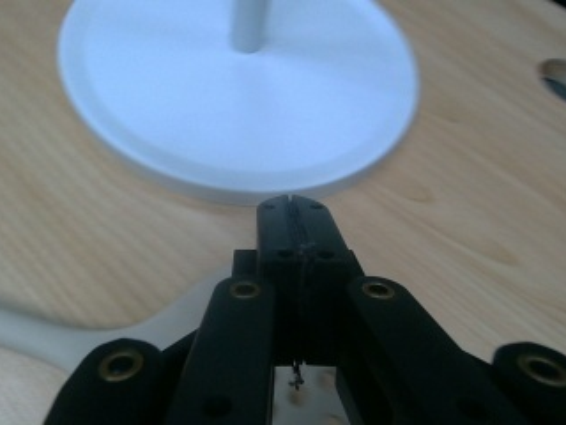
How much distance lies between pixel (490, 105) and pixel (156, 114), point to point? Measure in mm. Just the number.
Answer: 208
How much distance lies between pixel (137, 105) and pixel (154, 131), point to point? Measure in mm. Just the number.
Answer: 20
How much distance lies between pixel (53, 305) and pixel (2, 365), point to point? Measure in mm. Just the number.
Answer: 27
